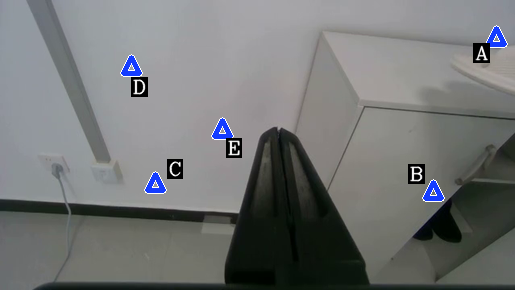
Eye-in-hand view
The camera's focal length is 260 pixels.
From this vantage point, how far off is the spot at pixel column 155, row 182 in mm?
The distance from the camera to the spot at pixel column 155, row 182 is 827mm.
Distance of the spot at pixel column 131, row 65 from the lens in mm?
The camera sees the spot at pixel column 131, row 65 at a depth of 570mm.
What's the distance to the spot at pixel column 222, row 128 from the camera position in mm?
The spot at pixel column 222, row 128 has a depth from the camera of 684mm.
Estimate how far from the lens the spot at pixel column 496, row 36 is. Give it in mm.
Along the camera's viewing axis, the spot at pixel column 496, row 36 is 538mm out.
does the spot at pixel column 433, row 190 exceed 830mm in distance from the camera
No
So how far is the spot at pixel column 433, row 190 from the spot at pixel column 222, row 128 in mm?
The 3D distance between the spot at pixel column 433, row 190 and the spot at pixel column 222, row 128 comes to 470mm.
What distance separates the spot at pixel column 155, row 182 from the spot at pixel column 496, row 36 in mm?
Taking depth into account, the spot at pixel column 155, row 182 and the spot at pixel column 496, row 36 are 917mm apart.
